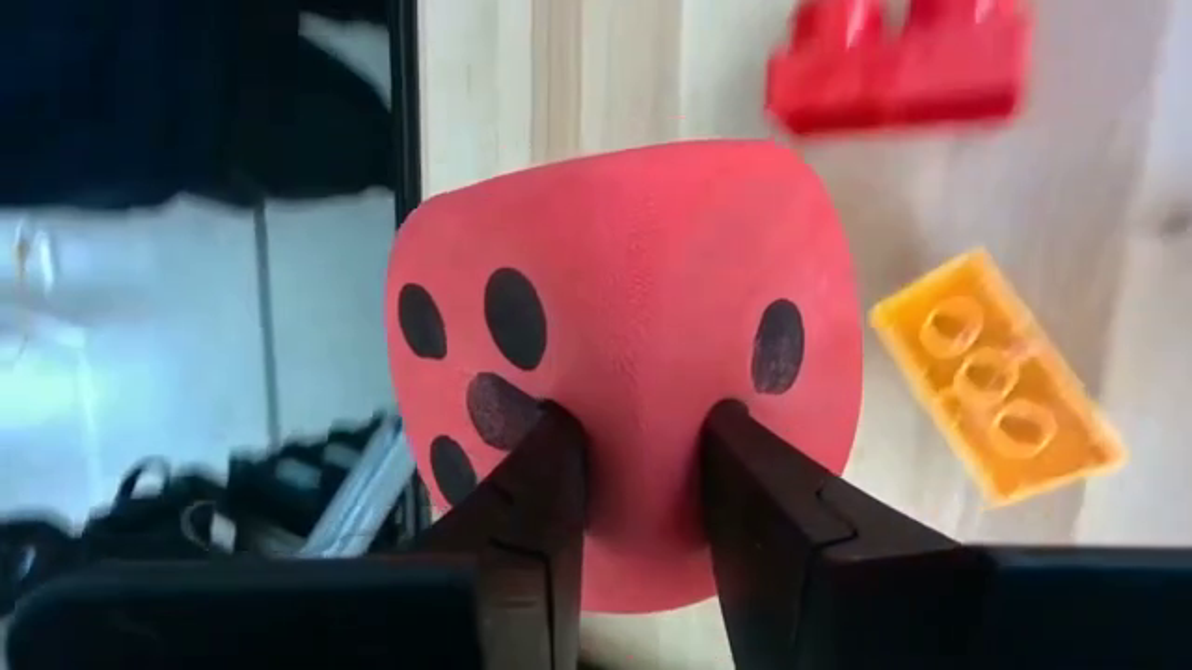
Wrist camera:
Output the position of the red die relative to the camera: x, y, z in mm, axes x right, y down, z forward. (6, 3, 91)
